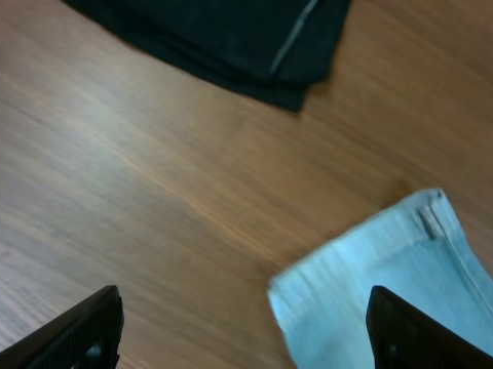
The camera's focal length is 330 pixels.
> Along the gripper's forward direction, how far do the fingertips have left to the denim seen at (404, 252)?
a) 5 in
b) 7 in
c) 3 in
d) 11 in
b
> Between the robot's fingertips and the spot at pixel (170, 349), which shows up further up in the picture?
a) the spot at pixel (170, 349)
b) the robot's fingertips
b
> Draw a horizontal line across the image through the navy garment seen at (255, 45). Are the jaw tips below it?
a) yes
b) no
a
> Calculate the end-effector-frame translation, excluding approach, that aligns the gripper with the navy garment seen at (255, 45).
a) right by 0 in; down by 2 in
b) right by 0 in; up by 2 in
b
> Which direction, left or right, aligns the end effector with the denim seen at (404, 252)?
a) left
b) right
b
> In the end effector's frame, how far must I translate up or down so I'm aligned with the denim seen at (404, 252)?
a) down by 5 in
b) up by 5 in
a
